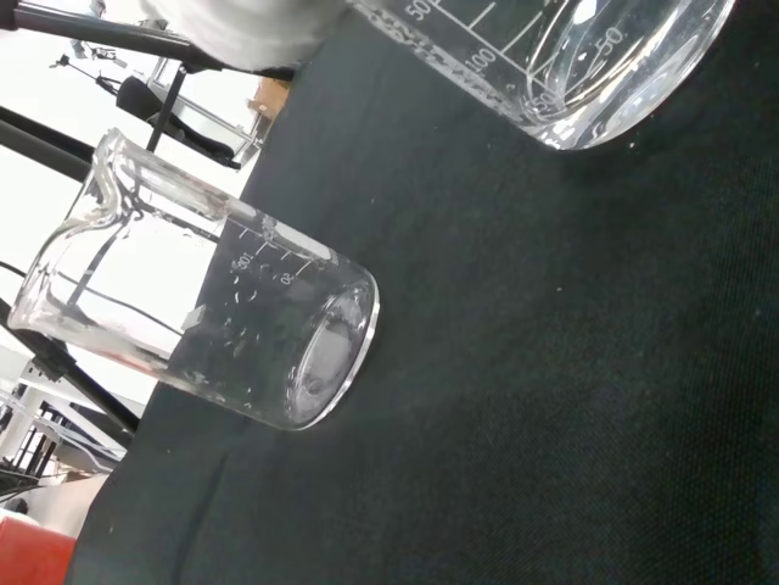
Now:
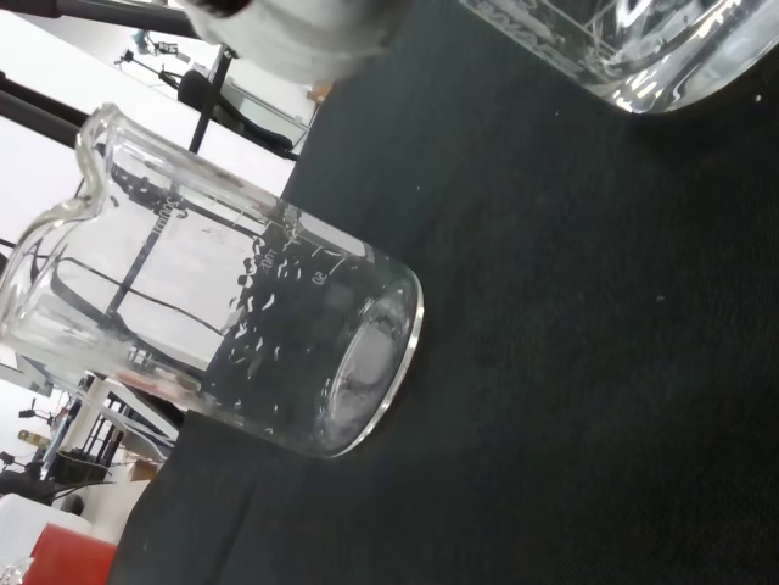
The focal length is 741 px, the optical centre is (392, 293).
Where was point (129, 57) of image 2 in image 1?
[65, 62]
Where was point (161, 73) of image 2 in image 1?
[98, 79]
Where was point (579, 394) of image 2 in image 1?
[502, 361]
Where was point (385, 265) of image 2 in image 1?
[346, 267]
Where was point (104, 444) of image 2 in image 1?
[34, 456]
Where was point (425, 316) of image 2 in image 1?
[381, 310]
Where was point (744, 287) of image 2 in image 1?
[613, 279]
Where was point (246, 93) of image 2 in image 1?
[187, 101]
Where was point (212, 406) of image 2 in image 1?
[200, 384]
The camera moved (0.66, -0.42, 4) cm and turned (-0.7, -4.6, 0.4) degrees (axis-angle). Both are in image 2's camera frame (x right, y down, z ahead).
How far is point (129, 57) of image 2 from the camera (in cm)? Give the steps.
Same point in image 1: (65, 62)
Lens distortion: small
Without the rotation = (65, 62) rotated by (0.7, 4.6, -0.4) degrees = (131, 61)
Shift in y = 61 - 57 = 4 px, too small to triangulate
Estimated depth ≈ 406.8 cm
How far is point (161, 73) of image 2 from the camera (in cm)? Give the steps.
Same point in image 1: (98, 79)
Lens distortion: small
Without the rotation = (98, 79) rotated by (0.7, 4.6, -0.4) degrees = (163, 77)
Shift in y = 77 - 73 = 4 px, too small to triangulate
Estimated depth ≈ 394.3 cm
